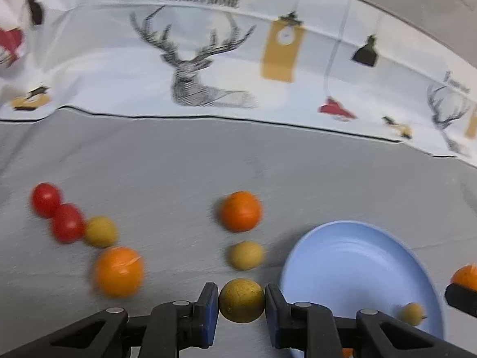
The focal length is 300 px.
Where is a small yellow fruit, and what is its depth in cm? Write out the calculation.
Location: (241, 296)
Edges: (241, 278), (241, 323)
Size in pixels = 323 − 278 = 45 px
Real size ≈ 2.2 cm
Distance = focal length × real size / size in pixels = 300 × 2.2 / 45 = 14.7 cm
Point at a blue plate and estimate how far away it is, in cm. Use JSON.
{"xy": [347, 267], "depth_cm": 30.8}
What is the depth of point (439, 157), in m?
0.55
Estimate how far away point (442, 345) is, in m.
0.07
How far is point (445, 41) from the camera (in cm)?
48.3
